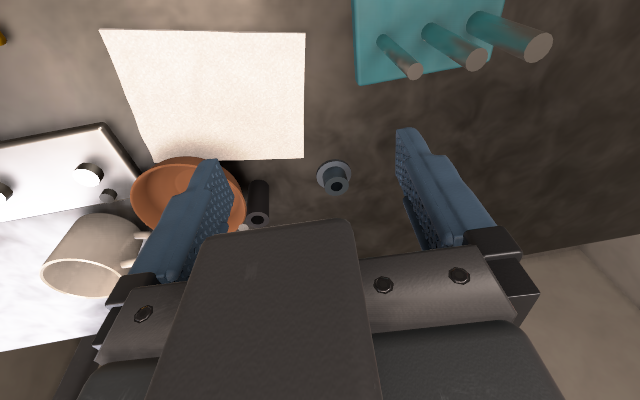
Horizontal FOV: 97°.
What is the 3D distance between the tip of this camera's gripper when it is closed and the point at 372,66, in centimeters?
17.8

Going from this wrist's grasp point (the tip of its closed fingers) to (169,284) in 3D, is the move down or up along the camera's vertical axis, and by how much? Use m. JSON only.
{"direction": "down", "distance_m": 0.043}

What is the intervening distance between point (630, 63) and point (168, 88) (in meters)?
0.52

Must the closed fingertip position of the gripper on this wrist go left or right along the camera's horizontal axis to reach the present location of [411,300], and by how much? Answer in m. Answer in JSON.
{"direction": "right", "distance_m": 0.027}

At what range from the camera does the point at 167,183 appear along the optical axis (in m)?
0.35

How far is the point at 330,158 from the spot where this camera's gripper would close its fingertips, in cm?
21.8

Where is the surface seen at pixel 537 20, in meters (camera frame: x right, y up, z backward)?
(0.222, 0.183, -0.288)

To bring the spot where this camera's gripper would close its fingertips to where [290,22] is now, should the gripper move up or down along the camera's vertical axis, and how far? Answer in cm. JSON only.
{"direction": "up", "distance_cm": 14.6}

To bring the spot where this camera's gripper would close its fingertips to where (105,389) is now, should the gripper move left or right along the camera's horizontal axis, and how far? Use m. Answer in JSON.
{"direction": "left", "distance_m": 0.039}

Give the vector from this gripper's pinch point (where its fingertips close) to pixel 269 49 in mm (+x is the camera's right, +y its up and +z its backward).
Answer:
(-43, 126, -115)

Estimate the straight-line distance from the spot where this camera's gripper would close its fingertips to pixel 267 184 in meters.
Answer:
0.24

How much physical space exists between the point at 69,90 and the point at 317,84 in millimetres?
247

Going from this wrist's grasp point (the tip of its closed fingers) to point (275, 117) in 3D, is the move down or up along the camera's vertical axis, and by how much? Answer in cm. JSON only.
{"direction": "up", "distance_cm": 7.4}

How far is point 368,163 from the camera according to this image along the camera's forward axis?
0.39 metres

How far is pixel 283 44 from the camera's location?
0.27 meters

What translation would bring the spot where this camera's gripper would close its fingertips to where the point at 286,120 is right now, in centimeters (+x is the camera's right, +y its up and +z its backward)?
(-3.2, 7.2, -16.7)

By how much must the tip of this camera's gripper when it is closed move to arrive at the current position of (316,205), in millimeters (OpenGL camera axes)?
(1, -28, -269)

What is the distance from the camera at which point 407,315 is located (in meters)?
0.06

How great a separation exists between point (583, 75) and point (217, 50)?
1.362 feet

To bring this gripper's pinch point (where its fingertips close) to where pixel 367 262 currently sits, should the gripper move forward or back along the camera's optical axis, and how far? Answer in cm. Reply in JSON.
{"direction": "back", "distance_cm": 8.4}
